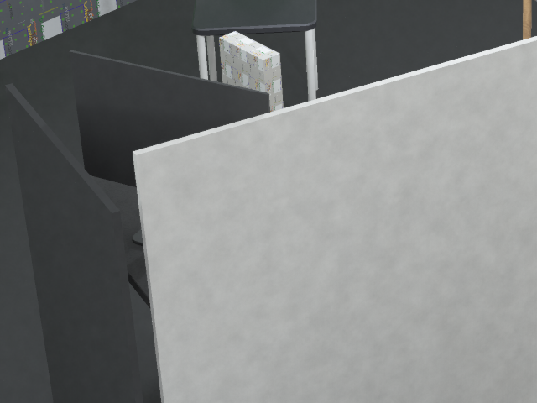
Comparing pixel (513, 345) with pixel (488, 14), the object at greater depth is pixel (488, 14).
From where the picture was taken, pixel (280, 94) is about 4.87 metres away.
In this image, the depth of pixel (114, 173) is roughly 4.62 metres.
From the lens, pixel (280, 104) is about 4.89 metres away.
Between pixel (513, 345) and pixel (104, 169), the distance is 1.22 metres.
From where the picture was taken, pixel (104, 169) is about 4.64 metres away.
